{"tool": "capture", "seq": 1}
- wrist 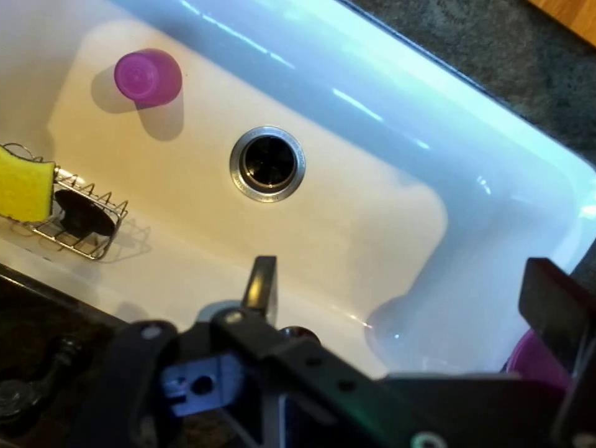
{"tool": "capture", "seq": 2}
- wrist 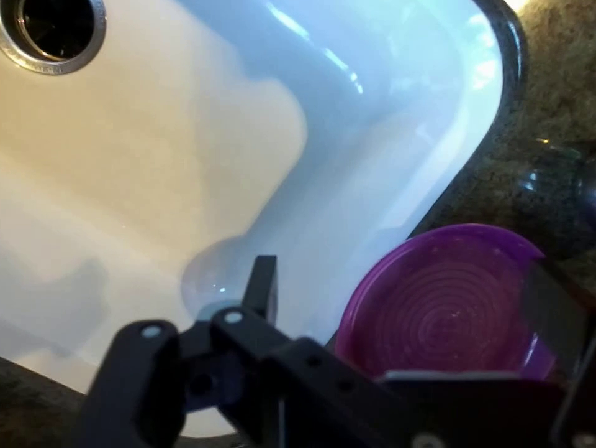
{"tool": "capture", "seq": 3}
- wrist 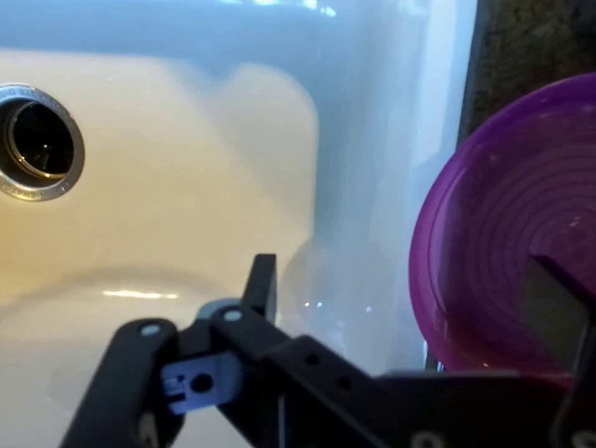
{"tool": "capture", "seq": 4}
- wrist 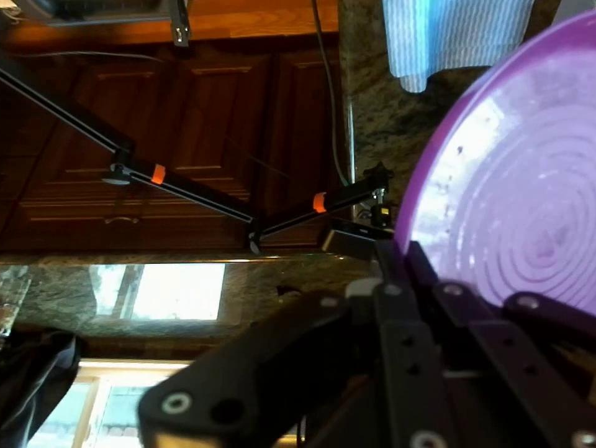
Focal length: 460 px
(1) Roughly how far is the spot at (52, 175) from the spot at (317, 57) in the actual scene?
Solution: 879 mm.
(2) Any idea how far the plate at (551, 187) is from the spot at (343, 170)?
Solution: 648 mm.
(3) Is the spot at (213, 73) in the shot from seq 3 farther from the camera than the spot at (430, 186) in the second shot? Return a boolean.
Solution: True
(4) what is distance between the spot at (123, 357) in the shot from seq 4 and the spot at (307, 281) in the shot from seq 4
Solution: 884 mm.
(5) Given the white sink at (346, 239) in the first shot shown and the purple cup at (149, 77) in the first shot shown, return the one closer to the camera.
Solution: The purple cup.
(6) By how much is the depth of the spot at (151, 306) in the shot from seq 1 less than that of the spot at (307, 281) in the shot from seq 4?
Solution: 566 mm.
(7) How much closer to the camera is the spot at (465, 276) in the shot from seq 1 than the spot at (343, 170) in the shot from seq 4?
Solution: 149 mm.
